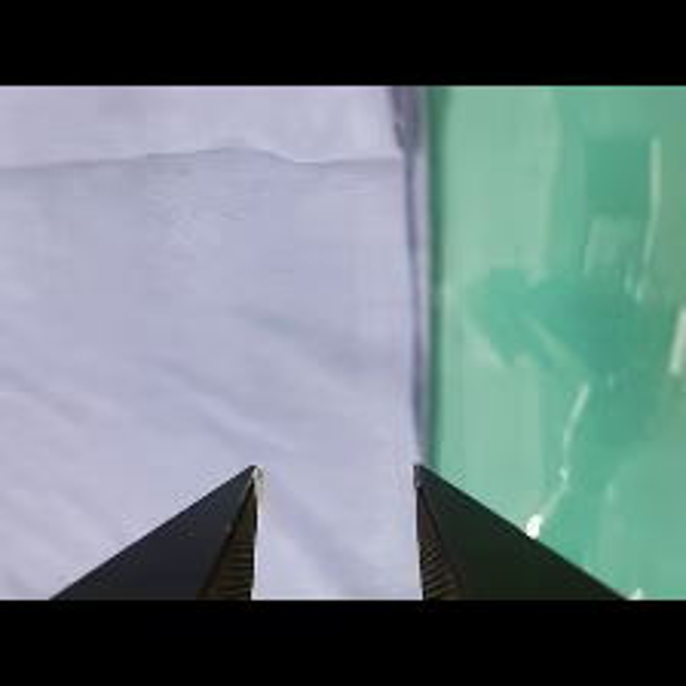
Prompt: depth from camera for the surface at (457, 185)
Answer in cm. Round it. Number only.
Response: 25

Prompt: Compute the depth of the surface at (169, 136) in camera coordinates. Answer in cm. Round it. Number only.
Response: 29

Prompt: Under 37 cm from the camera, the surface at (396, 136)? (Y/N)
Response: Y

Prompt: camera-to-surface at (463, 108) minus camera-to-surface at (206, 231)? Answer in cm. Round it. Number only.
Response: -4

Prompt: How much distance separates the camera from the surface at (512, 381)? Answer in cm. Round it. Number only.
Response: 26

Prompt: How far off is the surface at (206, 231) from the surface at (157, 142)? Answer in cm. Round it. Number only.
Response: 4

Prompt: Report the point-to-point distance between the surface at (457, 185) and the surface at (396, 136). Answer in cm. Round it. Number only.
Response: 3

